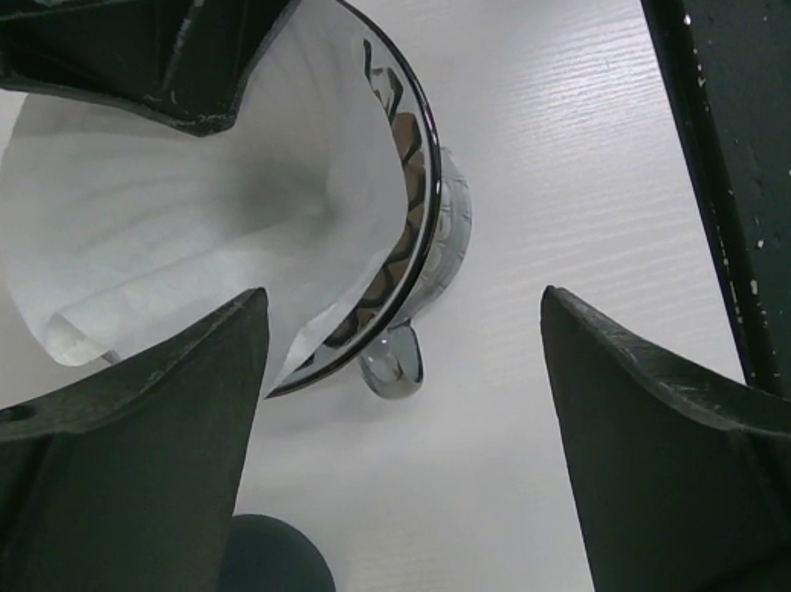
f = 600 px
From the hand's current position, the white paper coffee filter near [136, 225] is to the left.
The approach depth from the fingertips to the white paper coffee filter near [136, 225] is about 0.031 m.
